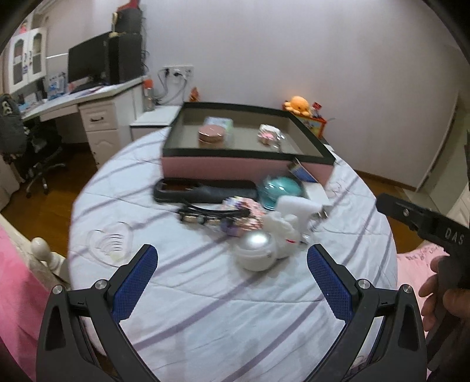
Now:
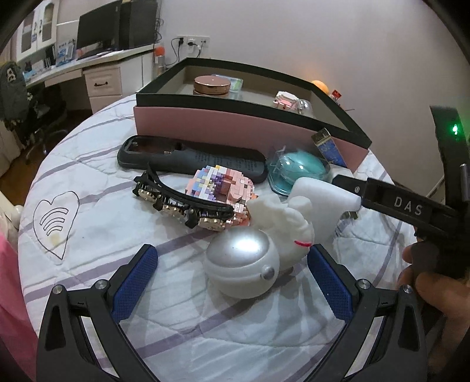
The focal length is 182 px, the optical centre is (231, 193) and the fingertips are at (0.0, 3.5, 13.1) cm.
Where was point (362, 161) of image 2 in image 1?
[330, 174]
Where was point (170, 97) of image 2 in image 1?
[187, 150]
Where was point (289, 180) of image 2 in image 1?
[273, 199]
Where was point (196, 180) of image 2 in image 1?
[224, 206]
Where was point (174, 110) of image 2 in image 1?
[189, 159]
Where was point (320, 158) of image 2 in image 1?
[295, 179]
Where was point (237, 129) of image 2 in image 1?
[235, 168]
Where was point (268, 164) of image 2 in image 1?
[258, 190]
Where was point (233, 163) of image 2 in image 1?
[235, 192]
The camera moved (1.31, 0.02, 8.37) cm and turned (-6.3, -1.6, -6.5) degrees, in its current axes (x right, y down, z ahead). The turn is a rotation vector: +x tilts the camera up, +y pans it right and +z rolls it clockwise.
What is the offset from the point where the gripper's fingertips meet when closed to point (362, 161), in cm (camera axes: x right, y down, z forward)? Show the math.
Same point in image 1: (330, 174)
Lens distortion: too large to triangulate
Depth by eye ≈ 19.8 cm
Right of the camera ≈ 17.9 cm
Down from the camera ≈ -4.4 cm
From the fingertips = (right, down, depth) - fingertips = (17.9, -4.4, 19.8) - (0.0, 3.5, 13.1) = (17.9, -7.9, 6.7) cm
Between the fingers? no
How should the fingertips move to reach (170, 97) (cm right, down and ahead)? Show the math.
Same point in image 1: (187, 150)
Lens distortion: too large to triangulate
Depth by eye ≈ 14.6 cm
Right of the camera ≈ -5.6 cm
Down from the camera ≈ -9.0 cm
From the fingertips = (right, down, depth) - fingertips = (-5.6, -9.0, 14.6) - (0.0, 3.5, 13.1) = (-5.6, -12.5, 1.5) cm
Between the fingers? no
